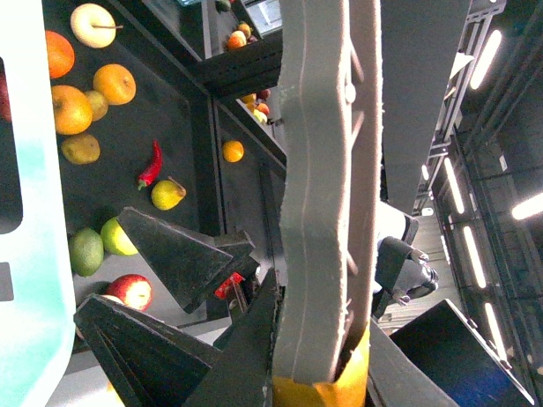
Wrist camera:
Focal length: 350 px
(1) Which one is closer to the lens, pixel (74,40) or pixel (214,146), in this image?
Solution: Pixel (74,40).
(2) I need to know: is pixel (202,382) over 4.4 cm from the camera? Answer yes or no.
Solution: Yes.
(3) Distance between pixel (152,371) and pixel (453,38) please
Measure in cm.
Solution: 45.9 cm.
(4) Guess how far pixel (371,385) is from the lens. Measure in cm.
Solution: 6.4 cm.
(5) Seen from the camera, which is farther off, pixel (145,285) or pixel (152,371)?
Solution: Pixel (145,285).
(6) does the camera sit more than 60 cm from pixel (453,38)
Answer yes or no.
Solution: No.
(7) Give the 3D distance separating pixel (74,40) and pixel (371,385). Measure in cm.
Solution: 81.7 cm.
